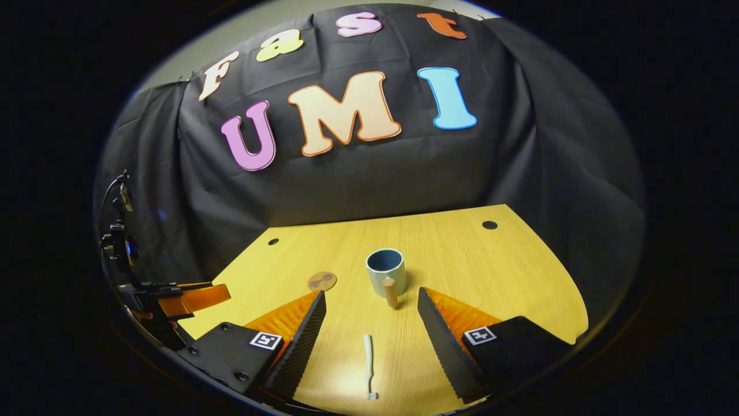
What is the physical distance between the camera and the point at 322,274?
484mm

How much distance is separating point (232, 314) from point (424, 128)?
913 millimetres

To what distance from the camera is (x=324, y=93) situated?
20.89 inches

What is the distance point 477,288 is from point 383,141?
0.583 metres

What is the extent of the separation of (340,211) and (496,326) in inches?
28.44

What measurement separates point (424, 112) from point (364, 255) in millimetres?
585

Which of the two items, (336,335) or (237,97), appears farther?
(237,97)

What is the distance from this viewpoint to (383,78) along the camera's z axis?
1.634 ft

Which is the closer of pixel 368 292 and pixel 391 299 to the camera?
pixel 391 299

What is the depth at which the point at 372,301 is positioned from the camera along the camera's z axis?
1.204 feet

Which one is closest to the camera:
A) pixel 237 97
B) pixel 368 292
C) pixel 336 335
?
pixel 336 335

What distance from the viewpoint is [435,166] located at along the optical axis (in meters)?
0.631

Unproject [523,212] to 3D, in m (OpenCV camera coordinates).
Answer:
(0.705, -0.008, 0.633)

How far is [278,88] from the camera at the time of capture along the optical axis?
504mm

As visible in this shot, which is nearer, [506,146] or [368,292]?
[368,292]

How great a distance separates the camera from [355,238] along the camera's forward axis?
63.5cm

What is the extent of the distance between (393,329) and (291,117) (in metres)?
0.799

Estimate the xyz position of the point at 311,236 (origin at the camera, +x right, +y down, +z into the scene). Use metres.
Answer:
(-0.230, 0.102, 0.712)

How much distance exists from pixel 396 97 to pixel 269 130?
0.497 m

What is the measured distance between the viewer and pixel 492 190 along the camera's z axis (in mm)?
641

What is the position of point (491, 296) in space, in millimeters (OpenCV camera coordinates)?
(253, 193, 290)

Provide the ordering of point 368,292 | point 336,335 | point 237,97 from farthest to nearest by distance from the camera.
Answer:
point 237,97
point 368,292
point 336,335

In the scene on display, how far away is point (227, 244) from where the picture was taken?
2.721 ft
